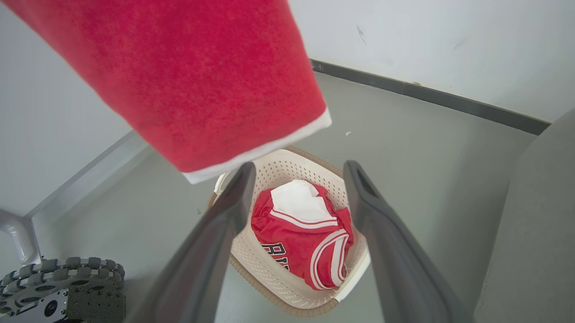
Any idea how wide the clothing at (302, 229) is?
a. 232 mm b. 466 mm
a

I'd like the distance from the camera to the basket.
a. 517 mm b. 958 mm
a

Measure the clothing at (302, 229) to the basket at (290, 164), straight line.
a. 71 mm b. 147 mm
b

